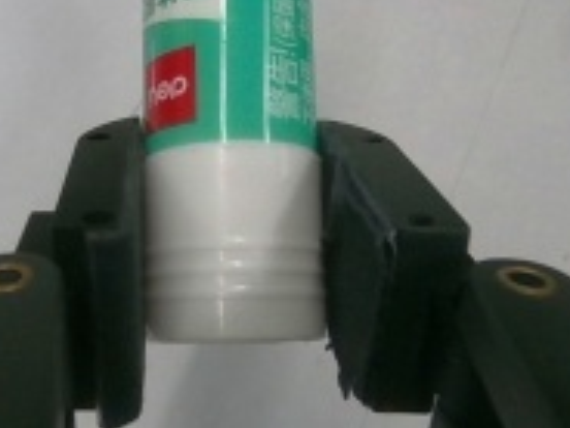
<question>Is the spot at (91, 159) or is the spot at (481, 249) the farther one from the camera?</question>
<answer>the spot at (481, 249)</answer>
<question>Work out whether the spot at (478, 212) or the spot at (258, 26) is the more distant one.</question>
<answer>the spot at (478, 212)</answer>
<question>Tell me the distance from the camera to the glue stick near (227, 57). Write numbers in words.</question>
<answer>nine centimetres</answer>
<question>i need the depth for the spot at (373, 175)
Write numbers in words.</question>
<answer>nine centimetres</answer>
